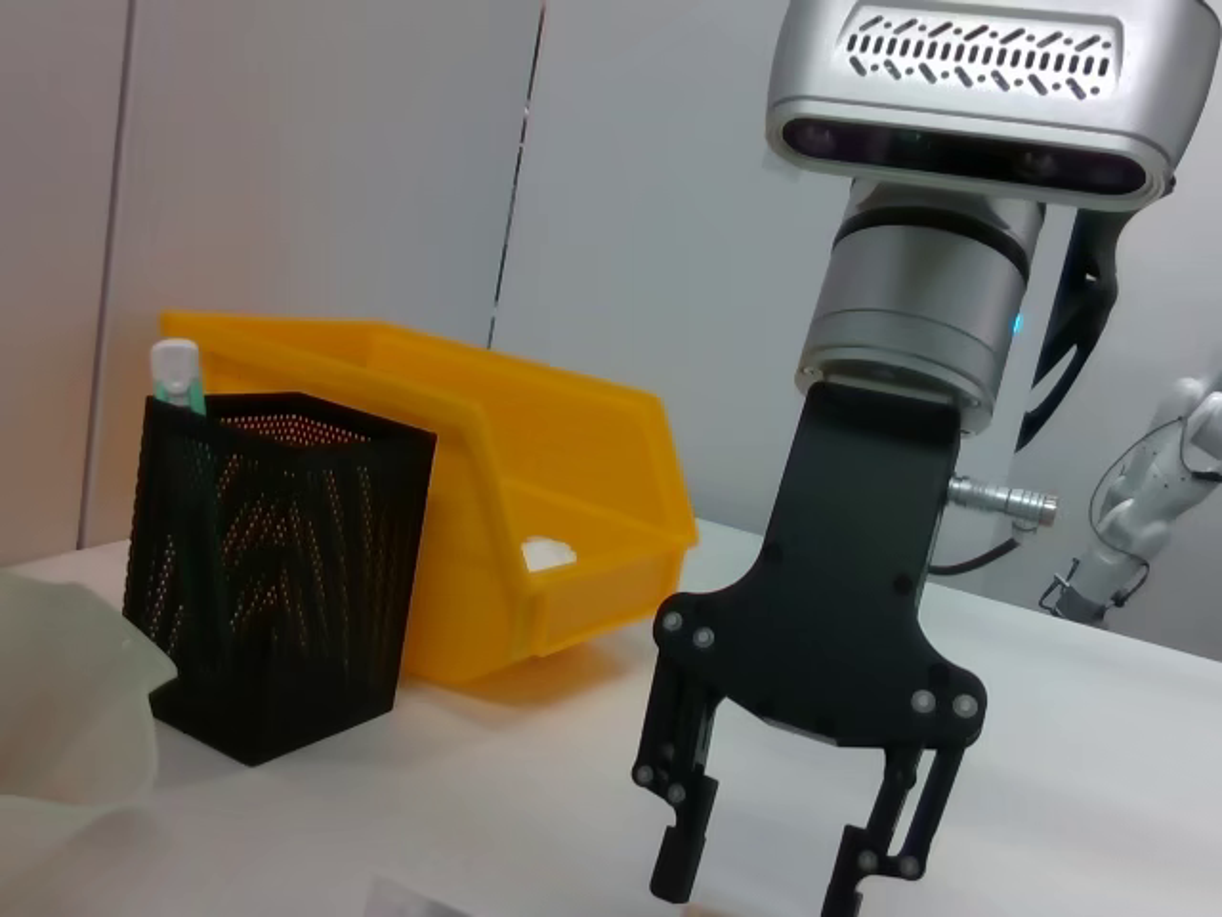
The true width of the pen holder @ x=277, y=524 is 3.8 in.
